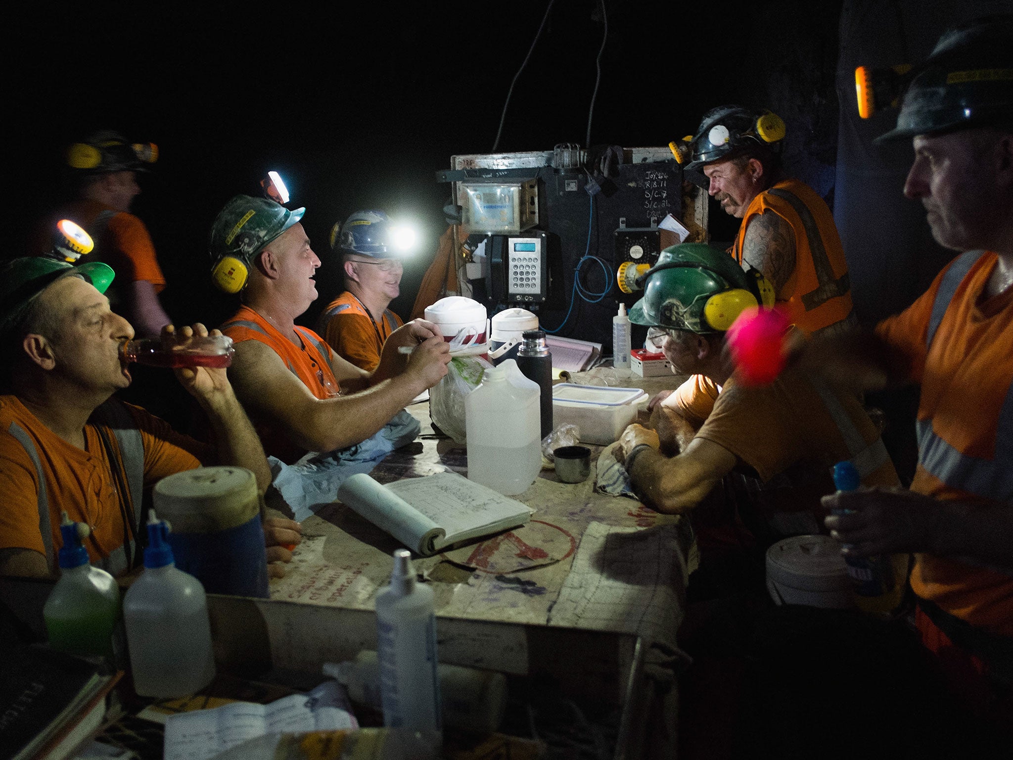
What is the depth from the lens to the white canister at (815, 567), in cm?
201.0
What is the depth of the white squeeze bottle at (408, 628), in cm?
107.0
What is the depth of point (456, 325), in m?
3.35
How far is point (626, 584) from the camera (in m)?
1.78
